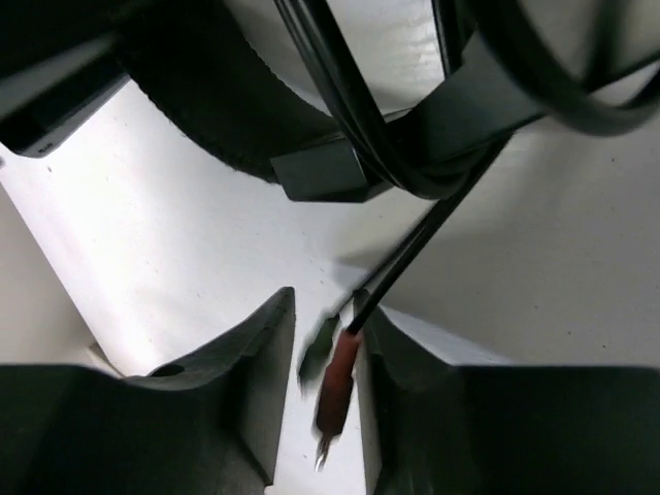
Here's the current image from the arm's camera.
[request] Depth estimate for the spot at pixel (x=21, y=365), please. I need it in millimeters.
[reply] 34 mm.
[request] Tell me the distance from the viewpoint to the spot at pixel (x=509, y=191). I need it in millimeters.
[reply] 97 mm.
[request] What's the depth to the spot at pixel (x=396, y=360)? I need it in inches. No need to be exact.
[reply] 3 in.
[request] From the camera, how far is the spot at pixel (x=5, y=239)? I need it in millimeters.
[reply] 611 mm.
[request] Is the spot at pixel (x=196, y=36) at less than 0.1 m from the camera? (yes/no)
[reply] No.
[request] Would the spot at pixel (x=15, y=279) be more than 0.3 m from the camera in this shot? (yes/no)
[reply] Yes.
